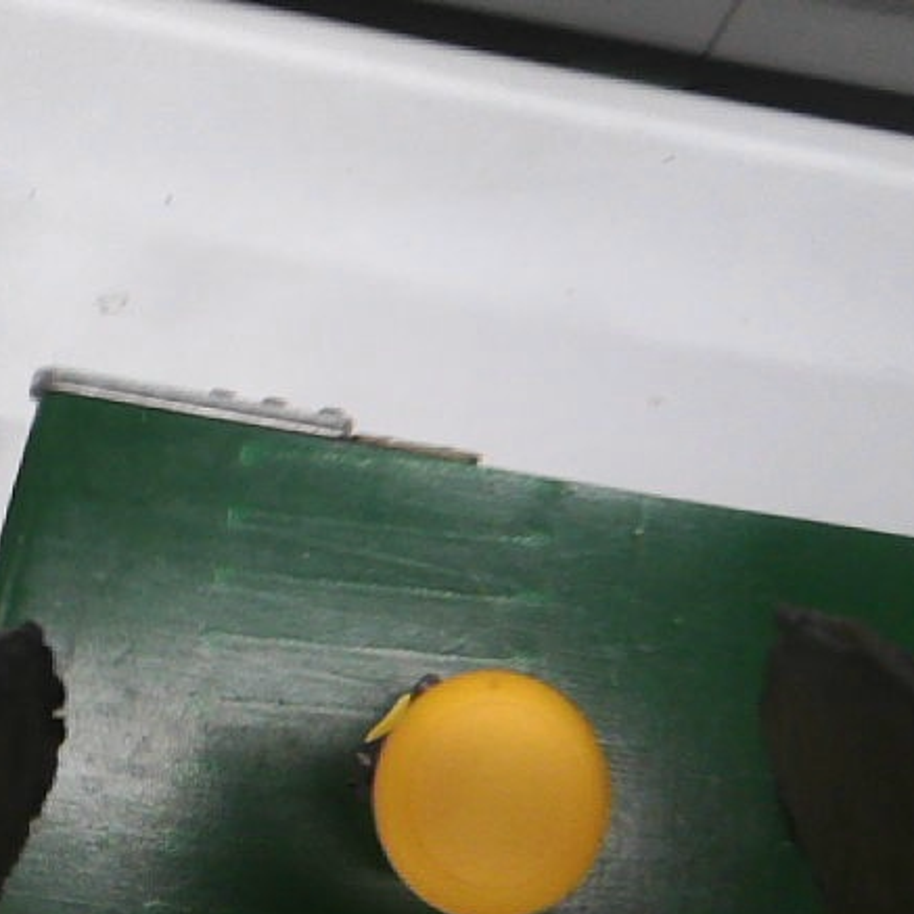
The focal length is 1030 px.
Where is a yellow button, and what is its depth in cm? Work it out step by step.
Location: (492, 795)
Edges: (372, 821), (609, 768)
Span in the image = √((609 - 372)² + (821 - 768)²) = 243 px
Physical span ≈ 3.8 cm
Depth = focal length · physical span / span in the image = 1030 · 3.8 / 243 = 16.1 cm
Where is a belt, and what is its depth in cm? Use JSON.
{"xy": [266, 567], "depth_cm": 24.3}
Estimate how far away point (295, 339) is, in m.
0.331
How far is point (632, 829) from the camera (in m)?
0.233
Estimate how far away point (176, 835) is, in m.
0.226
